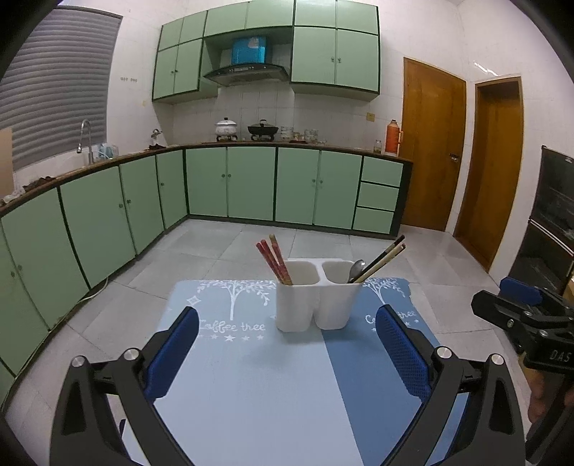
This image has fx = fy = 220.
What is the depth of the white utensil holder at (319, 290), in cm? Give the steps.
Physical size ≈ 13.4 cm
Opposite edges: (276, 295), (355, 295)
Size in pixels = 355 - 276 = 79 px
Distance = focal length · physical size / size in pixels = 220 · 13.4 / 79 = 37.3 cm
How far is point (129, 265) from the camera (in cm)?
135.1
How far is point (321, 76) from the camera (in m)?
1.468
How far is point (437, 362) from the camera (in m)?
0.063
